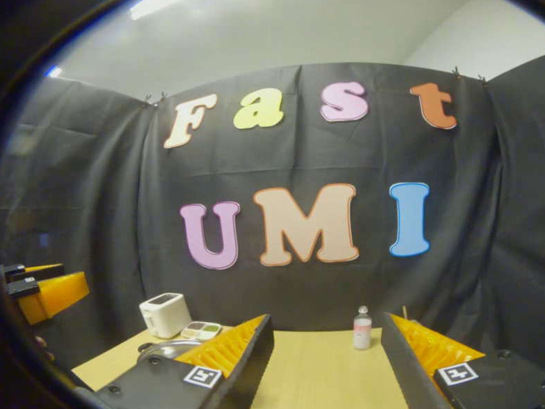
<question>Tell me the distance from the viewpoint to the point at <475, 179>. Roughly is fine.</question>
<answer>62 centimeters</answer>
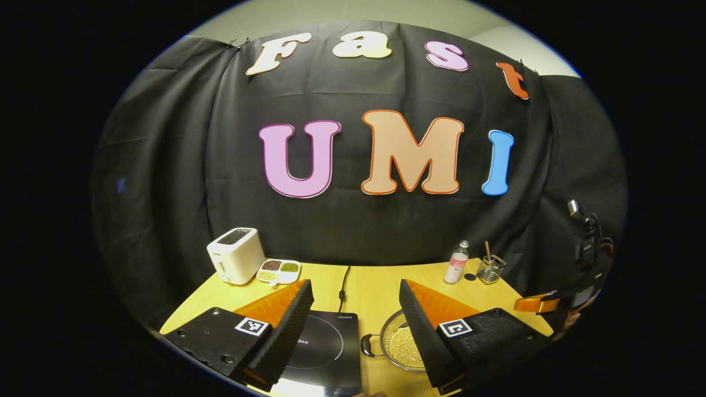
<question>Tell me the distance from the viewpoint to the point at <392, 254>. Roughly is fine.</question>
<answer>67 centimeters</answer>
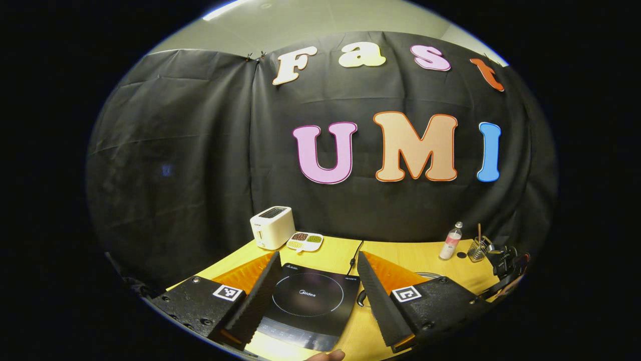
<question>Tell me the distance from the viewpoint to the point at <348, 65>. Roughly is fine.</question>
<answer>57 centimeters</answer>
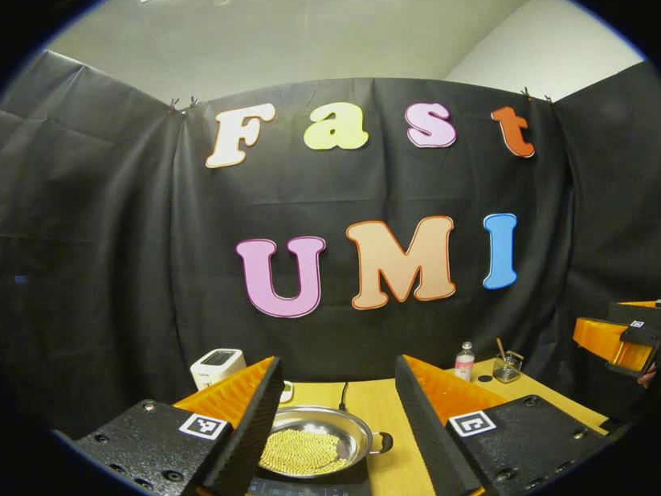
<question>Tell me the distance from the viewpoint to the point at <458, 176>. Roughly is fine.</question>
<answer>80 centimeters</answer>
